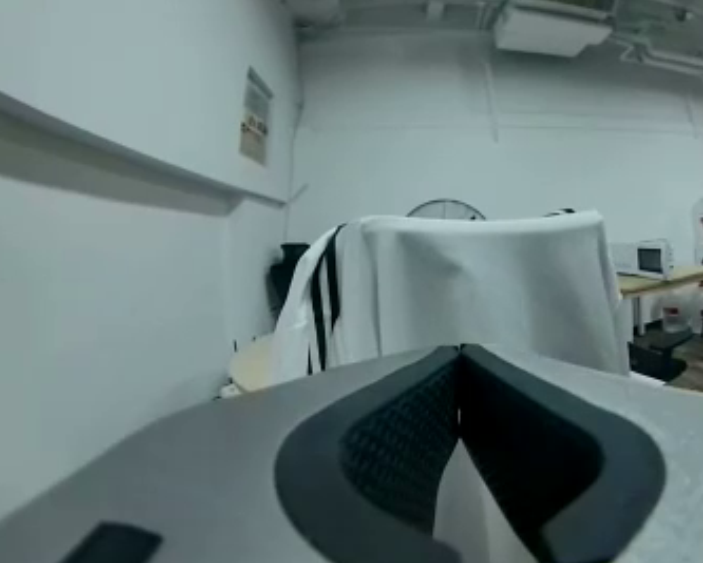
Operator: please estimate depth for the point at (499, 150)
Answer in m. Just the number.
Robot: 2.44
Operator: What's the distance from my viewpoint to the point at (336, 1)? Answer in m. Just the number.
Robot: 2.00
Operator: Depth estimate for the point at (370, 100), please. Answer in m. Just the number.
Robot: 2.53
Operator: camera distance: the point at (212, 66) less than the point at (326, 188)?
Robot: yes
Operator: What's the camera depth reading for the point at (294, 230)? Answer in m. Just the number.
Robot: 2.75
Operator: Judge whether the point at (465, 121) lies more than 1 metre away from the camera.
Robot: yes
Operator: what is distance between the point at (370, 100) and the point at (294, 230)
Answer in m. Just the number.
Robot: 1.31
